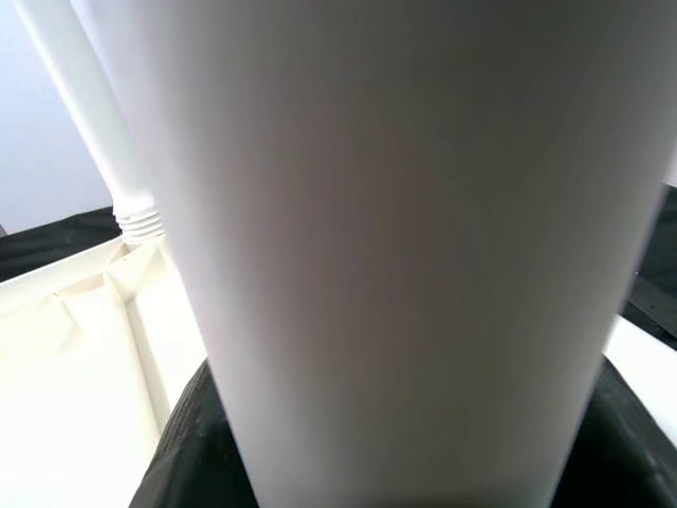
In camera coordinates, the point at x=555, y=224 has a depth of 0.047m.
The depth of the point at x=364, y=268 is 0.048m.
The real-world distance between the point at x=609, y=130 and the point at x=555, y=224 is approximately 0.011m.
The estimated depth of the point at x=296, y=259 from the camera is 0.049m.
The distance from the camera to the point at x=609, y=130 is 0.044m.
